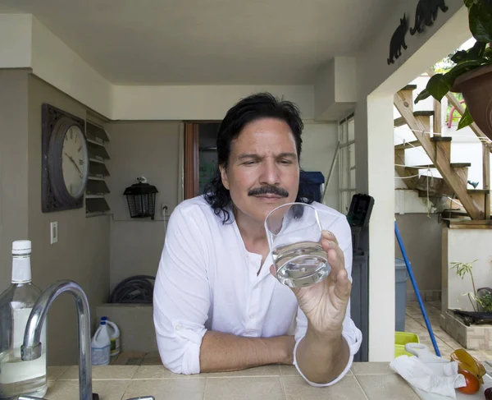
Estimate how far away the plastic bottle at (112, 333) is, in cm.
331.2
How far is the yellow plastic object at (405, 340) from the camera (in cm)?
297.1
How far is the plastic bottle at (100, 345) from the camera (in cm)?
309.8
